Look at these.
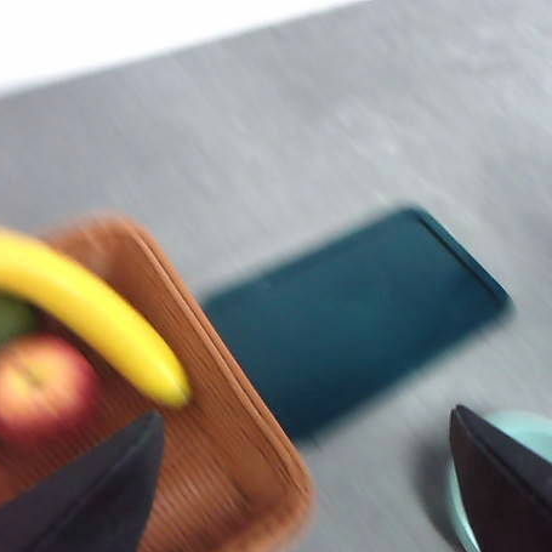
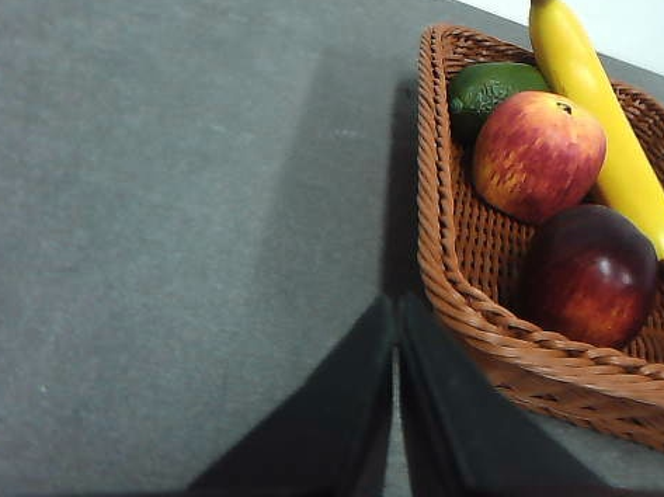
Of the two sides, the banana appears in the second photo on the right.
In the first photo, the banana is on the left.
